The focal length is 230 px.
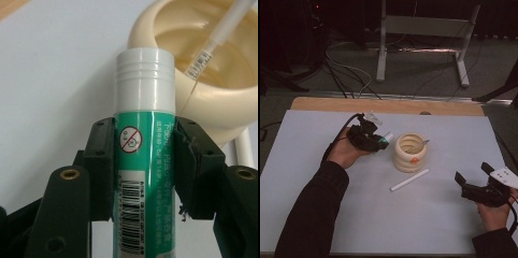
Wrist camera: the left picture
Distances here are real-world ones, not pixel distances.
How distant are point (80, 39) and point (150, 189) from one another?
0.222m

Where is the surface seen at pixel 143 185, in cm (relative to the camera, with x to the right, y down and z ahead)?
(0.5, 2.0, 8.2)

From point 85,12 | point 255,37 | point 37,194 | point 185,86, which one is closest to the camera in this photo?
point 185,86

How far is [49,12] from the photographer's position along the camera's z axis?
0.886 feet

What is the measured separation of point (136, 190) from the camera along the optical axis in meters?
0.082

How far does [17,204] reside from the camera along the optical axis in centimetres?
18.0

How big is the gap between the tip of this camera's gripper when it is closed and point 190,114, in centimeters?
3.7

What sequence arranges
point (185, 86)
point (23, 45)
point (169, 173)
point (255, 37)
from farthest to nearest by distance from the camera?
point (23, 45) → point (255, 37) → point (185, 86) → point (169, 173)

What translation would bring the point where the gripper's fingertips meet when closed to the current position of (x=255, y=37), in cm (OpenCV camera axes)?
(8.1, -6.5, 5.1)

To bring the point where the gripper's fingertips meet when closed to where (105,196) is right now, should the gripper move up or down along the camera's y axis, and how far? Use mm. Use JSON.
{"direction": "down", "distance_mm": 19}

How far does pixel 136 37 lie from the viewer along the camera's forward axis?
5.55 inches

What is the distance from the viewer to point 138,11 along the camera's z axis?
286 millimetres

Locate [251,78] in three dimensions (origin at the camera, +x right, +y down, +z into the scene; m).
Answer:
(0.090, -0.038, 0.175)

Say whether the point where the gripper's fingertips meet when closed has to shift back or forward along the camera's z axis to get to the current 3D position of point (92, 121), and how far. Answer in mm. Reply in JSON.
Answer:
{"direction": "forward", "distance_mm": 105}

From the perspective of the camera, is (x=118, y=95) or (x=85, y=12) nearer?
(x=118, y=95)

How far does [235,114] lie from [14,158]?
0.564 ft

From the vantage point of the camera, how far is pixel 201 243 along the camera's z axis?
183 mm

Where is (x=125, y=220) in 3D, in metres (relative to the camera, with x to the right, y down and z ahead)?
(-0.001, 0.032, 0.082)

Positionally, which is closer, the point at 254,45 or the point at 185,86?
the point at 185,86

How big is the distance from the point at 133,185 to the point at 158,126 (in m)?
0.023

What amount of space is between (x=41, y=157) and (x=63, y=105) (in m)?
0.053

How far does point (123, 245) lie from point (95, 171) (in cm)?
3.1

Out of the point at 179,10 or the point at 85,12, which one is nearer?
the point at 179,10

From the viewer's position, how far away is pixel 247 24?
0.533ft

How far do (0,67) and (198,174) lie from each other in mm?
233

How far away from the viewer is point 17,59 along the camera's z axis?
0.777 feet

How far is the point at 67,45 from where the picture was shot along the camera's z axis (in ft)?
0.824
